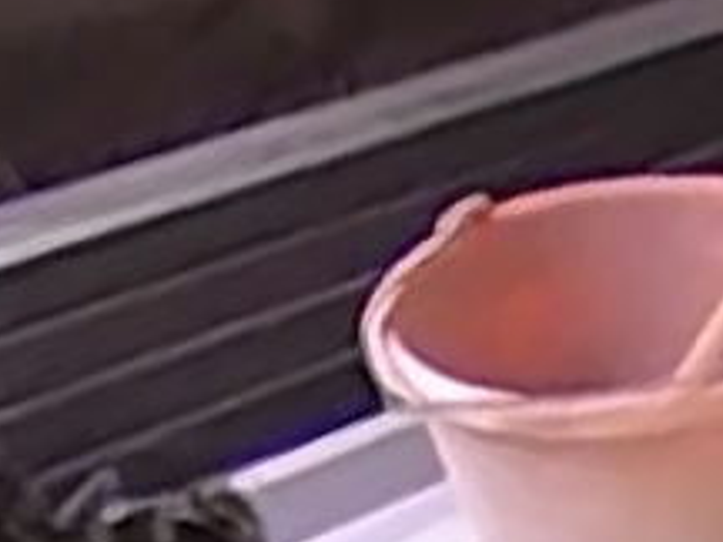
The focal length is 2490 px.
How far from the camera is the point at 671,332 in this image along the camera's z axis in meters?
1.138

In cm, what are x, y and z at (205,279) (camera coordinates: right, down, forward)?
(-9.8, 0.6, 162.0)

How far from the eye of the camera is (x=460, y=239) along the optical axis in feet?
3.842

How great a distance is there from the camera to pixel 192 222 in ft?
5.530

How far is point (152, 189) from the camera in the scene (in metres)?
1.727

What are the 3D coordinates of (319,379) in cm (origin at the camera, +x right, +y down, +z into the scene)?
(-2.3, 6.2, 142.6)

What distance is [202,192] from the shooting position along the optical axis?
5.586ft

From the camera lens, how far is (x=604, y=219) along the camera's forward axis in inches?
45.15

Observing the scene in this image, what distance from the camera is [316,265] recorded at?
5.295 feet

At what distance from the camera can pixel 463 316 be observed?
1199 millimetres

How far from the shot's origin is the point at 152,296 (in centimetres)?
163.8

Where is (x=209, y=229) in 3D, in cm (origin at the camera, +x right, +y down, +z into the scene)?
(-9.9, -2.7, 167.8)
